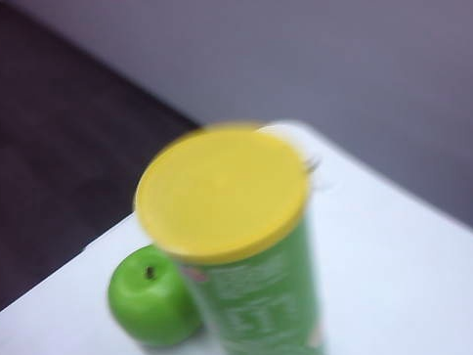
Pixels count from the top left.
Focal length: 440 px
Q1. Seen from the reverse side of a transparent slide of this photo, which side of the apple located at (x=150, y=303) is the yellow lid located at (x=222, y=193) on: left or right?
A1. left

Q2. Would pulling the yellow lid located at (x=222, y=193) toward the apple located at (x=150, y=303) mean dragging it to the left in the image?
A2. yes

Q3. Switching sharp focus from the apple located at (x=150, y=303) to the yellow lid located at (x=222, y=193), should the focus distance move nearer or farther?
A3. nearer

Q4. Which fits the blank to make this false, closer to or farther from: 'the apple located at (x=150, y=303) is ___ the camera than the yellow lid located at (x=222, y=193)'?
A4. closer to

